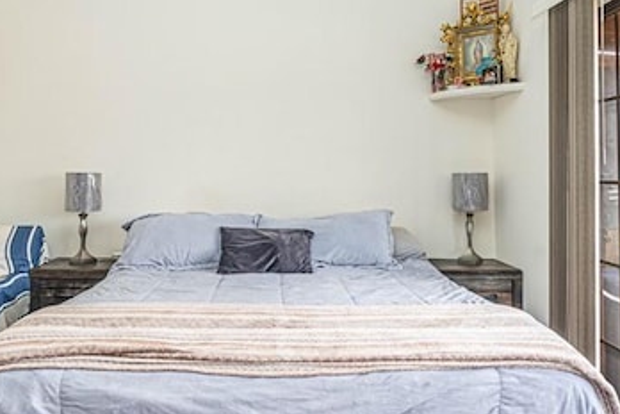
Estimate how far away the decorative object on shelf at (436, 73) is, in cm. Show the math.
Edges: (434, 52), (434, 93)
Real span ≈ 26.5 cm
Span in pixels = 93 - 52 = 41 px
Focal length ≈ 520 px
Distance = focal length * real span / span in pixels = 520 * 26.5 / 41 = 336.1 cm
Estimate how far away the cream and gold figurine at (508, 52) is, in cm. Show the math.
Edges: (506, 15), (506, 82)
Real span ≈ 40.2 cm
Span in pixels = 82 - 15 = 67 px
Distance = focal length * real span / span in pixels = 520 * 40.2 / 67 = 312.0 cm
